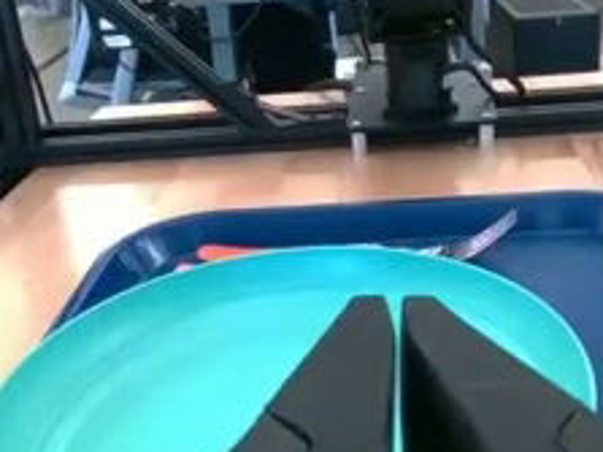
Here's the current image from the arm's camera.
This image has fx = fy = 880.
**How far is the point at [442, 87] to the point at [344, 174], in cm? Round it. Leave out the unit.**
13

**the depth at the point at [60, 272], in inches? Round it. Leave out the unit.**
23

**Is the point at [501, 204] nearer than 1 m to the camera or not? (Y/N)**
Y

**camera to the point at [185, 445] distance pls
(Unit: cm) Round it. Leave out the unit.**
37

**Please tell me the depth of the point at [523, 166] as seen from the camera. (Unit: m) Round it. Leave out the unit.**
0.68

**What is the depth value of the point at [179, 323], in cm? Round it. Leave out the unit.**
44

